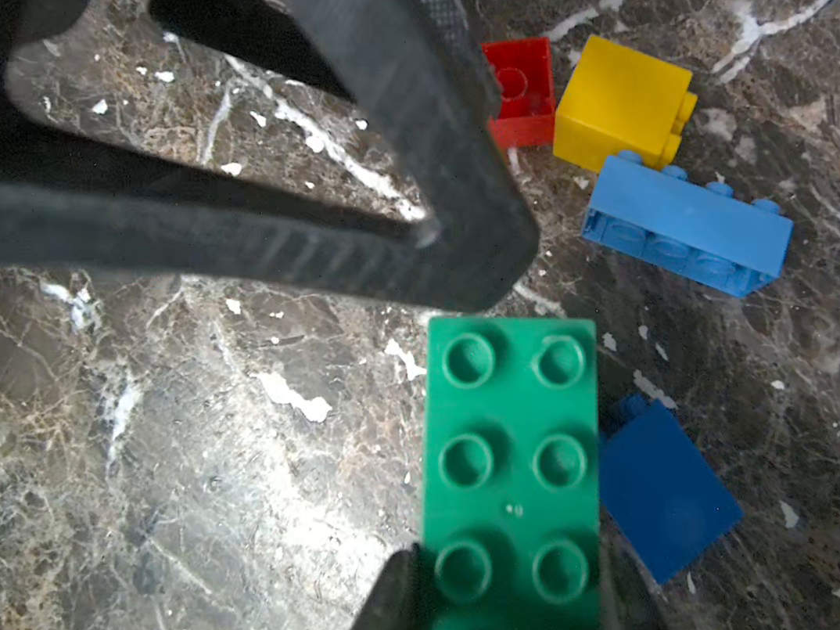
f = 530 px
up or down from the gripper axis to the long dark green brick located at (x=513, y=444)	up
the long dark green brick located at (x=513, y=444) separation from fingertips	2.3 centimetres
